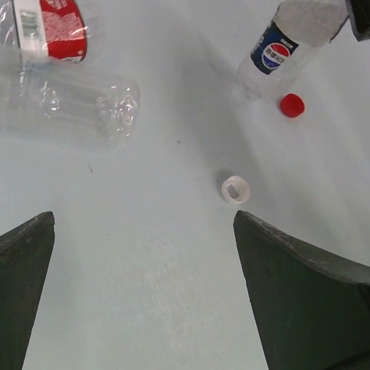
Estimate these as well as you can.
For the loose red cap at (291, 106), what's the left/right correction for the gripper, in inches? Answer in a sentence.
Centering the tool tip on the loose red cap at (291, 106) calls for a sideways translation of 7.7in right.

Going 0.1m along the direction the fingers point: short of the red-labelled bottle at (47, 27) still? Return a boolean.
true

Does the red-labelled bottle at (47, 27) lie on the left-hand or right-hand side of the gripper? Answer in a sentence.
Relative to the end effector, the red-labelled bottle at (47, 27) falls on the left.

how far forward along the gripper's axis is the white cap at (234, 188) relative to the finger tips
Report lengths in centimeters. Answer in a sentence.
The fingertips would draw level with the white cap at (234, 188) after a forward move of 13.3cm.

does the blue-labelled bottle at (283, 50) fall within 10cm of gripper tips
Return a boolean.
false

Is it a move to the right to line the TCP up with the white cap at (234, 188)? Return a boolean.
true

